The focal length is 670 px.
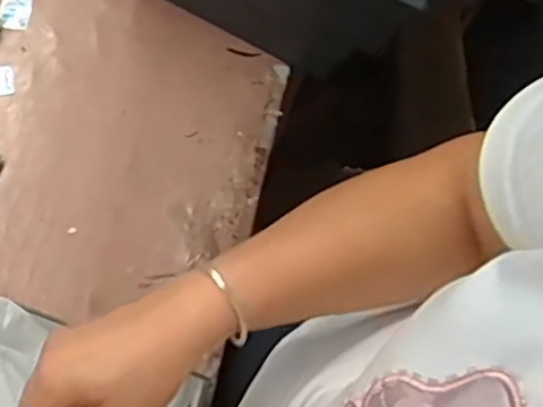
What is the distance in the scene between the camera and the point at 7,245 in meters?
0.646

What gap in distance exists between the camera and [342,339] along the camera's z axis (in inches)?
19.08

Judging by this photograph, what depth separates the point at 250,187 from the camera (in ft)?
2.368

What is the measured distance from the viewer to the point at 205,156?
0.714m

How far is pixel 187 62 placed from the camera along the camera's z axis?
0.745 meters

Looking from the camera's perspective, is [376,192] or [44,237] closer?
[376,192]

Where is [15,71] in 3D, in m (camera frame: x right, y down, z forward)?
(-0.279, -0.143, 0.684)

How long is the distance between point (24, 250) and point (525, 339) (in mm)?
496

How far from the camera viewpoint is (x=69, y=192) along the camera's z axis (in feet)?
2.187

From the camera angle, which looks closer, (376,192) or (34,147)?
(376,192)

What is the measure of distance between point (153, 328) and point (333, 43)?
1.406ft

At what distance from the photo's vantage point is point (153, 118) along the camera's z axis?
2.333 feet

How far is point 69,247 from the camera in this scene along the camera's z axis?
662 millimetres

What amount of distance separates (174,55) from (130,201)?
0.587ft

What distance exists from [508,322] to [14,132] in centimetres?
52.5

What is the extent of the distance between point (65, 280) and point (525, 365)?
18.87 inches

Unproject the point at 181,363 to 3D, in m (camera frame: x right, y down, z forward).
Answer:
(-0.052, 0.089, 0.384)

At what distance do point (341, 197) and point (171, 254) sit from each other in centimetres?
29.3

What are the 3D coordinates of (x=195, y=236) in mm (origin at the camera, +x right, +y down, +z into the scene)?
(-77, 33, 667)

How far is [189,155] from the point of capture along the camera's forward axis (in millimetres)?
712
